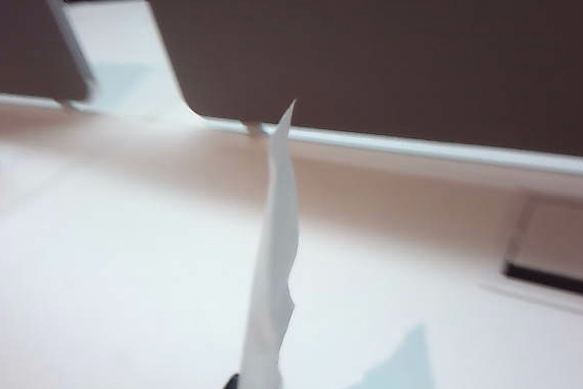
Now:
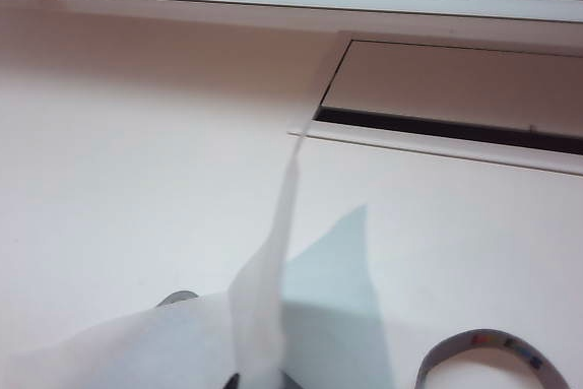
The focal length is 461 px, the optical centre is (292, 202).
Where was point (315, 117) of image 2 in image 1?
[502, 272]
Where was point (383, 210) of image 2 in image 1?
[580, 376]
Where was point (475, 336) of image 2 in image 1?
out of view
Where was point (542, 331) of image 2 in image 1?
out of view
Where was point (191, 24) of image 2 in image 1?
[378, 172]
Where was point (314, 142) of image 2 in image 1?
[504, 298]
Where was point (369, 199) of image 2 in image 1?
[565, 363]
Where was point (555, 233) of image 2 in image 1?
out of view
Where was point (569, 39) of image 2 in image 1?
out of view
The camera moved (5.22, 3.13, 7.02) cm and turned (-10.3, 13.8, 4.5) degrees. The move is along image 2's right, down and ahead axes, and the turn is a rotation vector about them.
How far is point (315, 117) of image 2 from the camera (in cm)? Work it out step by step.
Same point in image 1: (502, 272)
Lens distortion: small
Corrected for the turn = (502, 272) rotated by (10.3, -13.8, -4.5) degrees = (379, 175)
Disparity in x = 379 − 315 = 64 px
Pixels from centre = 379 − 292 = 87 px
Depth = (focal length × move right − pixels from centre × move ahead) / disparity = (461 × 5.22 − 87 × 7.02) / 64 = (2406.42 − 610.74) / 64 = 1795.68 / 64 = 28.1 cm
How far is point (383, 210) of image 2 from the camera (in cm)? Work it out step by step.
Same point in image 1: (580, 376)
Lens distortion: small
Corrected for the turn = (580, 376) rotated by (10.3, -13.8, -4.5) degrees = (443, 258)
Disparity in x = 443 − 383 = 60 px
Pixels from centre = 443 − 292 = 151 px
Depth = (focal length × move right − pixels from centre × move ahead) / disparity = (461 × 5.22 − 151 × 7.02) / 60 = (2406.42 − 1060.02) / 60 = 1346.4 / 60 = 22.4 cm
